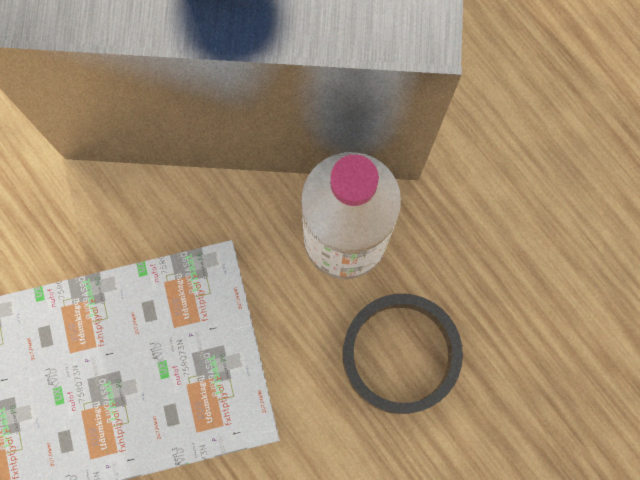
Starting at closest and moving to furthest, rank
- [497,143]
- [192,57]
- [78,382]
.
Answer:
[192,57]
[78,382]
[497,143]

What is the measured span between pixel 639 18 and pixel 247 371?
0.447 meters

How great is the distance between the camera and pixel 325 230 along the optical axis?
2.043 feet

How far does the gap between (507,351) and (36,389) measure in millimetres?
369

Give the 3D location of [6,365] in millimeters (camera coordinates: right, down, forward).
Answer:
(-243, 97, 725)

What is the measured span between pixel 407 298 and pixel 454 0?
25.6 centimetres

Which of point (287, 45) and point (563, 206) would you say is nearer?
point (287, 45)

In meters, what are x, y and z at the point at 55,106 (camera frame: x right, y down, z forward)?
(-0.182, -0.092, 0.644)

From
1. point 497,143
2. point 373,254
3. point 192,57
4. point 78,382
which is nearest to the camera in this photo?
point 192,57

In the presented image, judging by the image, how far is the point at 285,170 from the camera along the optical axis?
0.767 m

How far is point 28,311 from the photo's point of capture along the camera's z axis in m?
0.734

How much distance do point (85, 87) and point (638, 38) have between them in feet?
1.546

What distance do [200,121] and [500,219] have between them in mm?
264

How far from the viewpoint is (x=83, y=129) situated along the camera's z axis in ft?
2.269

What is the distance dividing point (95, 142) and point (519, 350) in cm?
37.0

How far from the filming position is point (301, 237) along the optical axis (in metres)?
0.762

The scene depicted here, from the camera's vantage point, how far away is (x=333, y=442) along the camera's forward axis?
72.9 cm

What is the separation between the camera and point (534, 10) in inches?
31.62

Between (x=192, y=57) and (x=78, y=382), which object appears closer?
(x=192, y=57)

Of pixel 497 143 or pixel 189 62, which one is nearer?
pixel 189 62

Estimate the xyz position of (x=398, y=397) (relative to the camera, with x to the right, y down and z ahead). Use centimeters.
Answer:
(6.2, 12.4, 73.6)

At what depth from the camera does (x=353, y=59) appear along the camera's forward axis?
0.546 metres

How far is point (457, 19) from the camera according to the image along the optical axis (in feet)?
1.810
